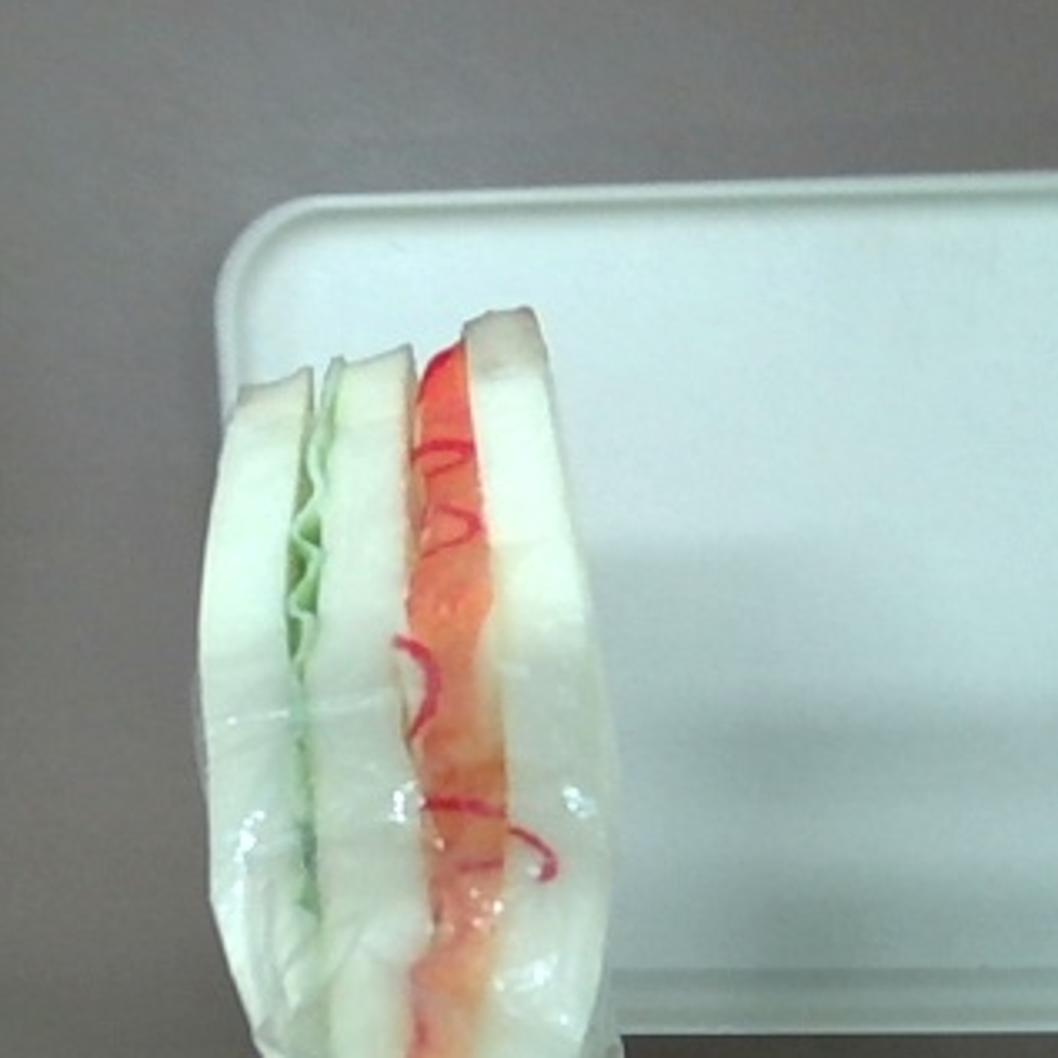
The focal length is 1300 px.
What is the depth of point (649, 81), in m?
0.381
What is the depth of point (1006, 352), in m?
0.390
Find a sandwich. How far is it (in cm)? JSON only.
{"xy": [405, 809], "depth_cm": 13.0}
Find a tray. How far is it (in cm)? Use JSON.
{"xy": [1039, 609], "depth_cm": 40.5}
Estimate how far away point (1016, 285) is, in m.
0.386
